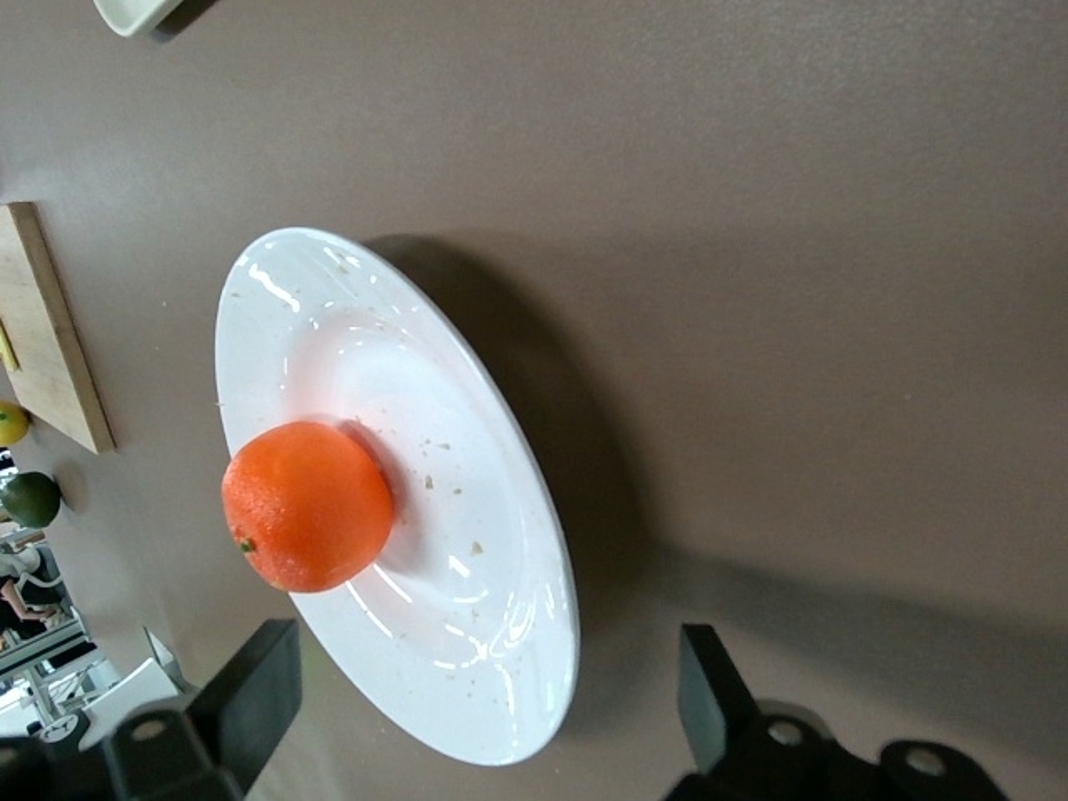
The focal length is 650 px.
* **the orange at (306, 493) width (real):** 6.7 cm
